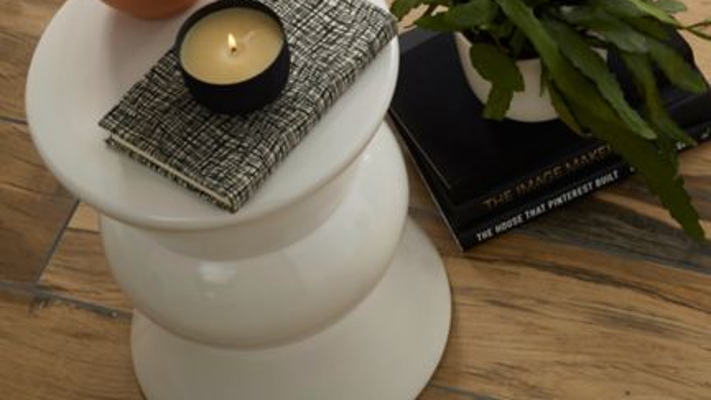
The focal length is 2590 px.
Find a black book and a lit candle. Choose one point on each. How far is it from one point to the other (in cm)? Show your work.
Black book: pixel (506, 148), depth: about 241.3 cm
Lit candle: pixel (234, 55), depth: about 204.5 cm
Difference across the image: about 24.9 cm
Depth difference = 241.3 - 204.5 = 36.8 cm
Straight-line distance = sqrt(difference across the image^2 + depth difference^2) = sqrt(24.9^2 + 36.8^2) = 44.4 cm
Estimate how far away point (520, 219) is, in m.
2.45
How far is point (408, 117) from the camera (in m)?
2.44
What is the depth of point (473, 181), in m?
2.39
